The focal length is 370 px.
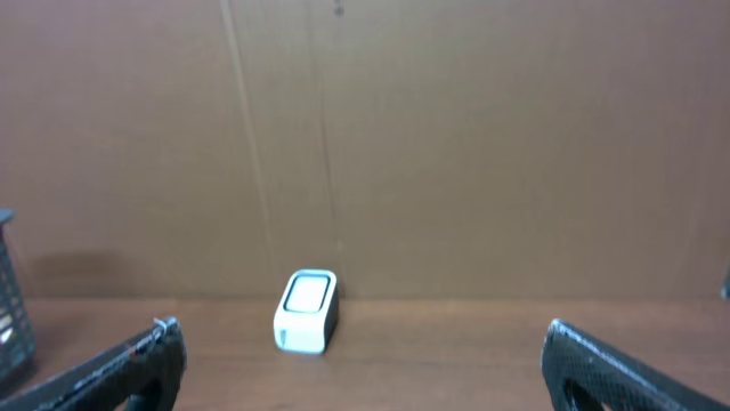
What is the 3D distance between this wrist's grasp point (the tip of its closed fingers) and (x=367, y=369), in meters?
0.524

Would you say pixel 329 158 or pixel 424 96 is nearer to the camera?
pixel 424 96

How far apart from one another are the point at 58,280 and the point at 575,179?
1.140 meters

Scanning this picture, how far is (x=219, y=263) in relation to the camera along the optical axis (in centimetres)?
78.7

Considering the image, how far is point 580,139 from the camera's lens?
57.9 centimetres

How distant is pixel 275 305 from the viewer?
30.08 inches

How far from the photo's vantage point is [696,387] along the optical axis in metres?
0.477

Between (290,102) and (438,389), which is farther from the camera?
(290,102)

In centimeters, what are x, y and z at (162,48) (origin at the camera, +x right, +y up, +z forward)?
(-35.0, 27.3, 64.6)

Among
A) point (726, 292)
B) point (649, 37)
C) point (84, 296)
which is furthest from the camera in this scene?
point (84, 296)

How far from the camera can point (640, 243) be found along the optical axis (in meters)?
0.619

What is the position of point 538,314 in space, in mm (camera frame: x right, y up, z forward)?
(309, -193, 642)

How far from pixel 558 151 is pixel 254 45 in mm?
527

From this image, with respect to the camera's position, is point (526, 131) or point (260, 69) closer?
point (526, 131)

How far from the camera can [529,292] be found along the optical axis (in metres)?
0.684

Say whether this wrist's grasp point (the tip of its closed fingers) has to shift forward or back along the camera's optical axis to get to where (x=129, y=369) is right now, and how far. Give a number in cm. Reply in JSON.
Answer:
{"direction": "back", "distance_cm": 2.2}

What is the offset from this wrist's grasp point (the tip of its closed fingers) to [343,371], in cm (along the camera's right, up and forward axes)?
(-2.7, -22.5, 47.6)

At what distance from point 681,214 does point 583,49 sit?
0.314 meters

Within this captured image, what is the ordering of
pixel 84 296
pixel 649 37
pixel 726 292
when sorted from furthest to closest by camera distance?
pixel 84 296
pixel 726 292
pixel 649 37

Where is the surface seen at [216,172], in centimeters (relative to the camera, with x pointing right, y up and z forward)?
(-28.1, 5.9, 71.4)

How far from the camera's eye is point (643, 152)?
0.570 metres

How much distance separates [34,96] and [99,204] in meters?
0.239

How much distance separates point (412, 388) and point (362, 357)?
0.101m

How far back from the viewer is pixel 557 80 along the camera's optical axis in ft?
1.825

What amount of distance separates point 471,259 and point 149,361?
2.151 ft

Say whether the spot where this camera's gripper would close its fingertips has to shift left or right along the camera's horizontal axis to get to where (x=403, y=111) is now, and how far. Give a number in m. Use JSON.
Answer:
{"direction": "right", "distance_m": 0.069}

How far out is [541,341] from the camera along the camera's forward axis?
58.0 cm
